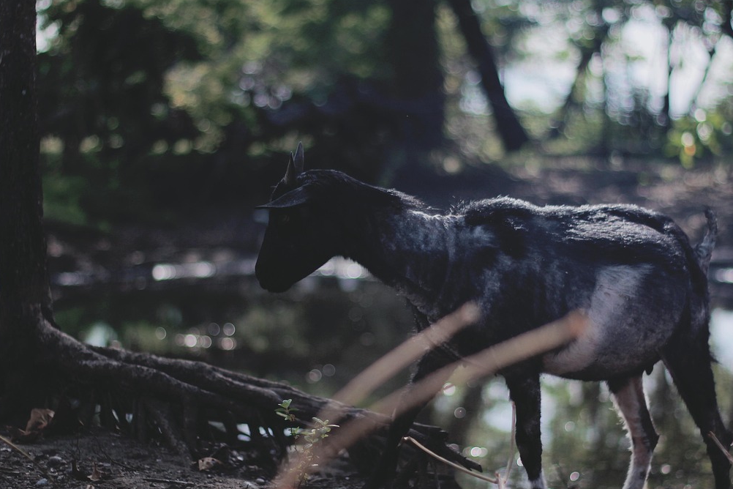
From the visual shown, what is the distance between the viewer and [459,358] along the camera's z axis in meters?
5.93

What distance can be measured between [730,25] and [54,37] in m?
18.8

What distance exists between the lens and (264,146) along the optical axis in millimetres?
24390

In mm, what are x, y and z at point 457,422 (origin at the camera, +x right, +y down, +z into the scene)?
(1136, 2213, 10543)

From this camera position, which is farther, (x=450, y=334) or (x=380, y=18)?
(x=380, y=18)

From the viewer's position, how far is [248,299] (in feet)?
58.1

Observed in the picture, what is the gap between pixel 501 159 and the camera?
30.0 meters

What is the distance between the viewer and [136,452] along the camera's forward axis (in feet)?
21.1

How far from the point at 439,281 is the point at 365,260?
54 centimetres

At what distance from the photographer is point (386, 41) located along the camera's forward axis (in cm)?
2971

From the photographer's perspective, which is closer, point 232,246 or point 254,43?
point 232,246

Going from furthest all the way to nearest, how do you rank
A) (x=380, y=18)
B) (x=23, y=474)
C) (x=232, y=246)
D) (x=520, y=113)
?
(x=520, y=113), (x=380, y=18), (x=232, y=246), (x=23, y=474)

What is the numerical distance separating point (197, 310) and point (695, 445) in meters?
9.66

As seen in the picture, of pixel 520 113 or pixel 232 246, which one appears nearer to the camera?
pixel 232 246

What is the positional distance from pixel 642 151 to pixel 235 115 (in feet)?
54.9

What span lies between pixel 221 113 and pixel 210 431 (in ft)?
59.5

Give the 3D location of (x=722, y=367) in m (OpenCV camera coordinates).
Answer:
(5.38, 1.85, 12.77)

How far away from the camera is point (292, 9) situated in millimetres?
32144

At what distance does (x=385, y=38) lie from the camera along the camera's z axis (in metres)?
29.9

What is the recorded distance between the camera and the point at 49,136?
2478 centimetres

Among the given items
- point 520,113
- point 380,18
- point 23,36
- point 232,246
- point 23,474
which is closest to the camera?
point 23,474

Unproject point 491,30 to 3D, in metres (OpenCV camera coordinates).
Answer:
(5.88, -10.01, 40.12)

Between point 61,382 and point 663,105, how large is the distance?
33339 mm
